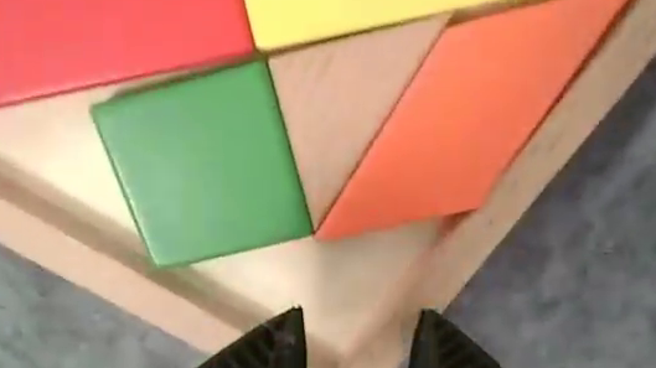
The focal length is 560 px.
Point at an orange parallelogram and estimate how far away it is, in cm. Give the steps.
Pixel: (478, 110)
Opposite edges: (419, 69), (522, 145)
Size in the image = √((522 - 419)² + (145 - 69)²) = 128 px
True size ≈ 2.5 cm
Depth = focal length · true size / size in the image = 560 · 2.5 / 128 = 10.9 cm
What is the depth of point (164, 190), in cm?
11.2
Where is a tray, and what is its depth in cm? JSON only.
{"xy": [542, 155], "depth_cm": 11.0}
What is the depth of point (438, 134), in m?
0.108
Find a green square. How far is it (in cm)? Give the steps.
Pixel: (199, 160)
Opposite edges: (177, 80), (225, 255)
Size in the image = √((225 - 177)² + (255 - 80)²) = 181 px
True size ≈ 3.5 cm
Depth = focal length · true size / size in the image = 560 · 3.5 / 181 = 10.8 cm
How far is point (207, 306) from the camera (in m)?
0.126
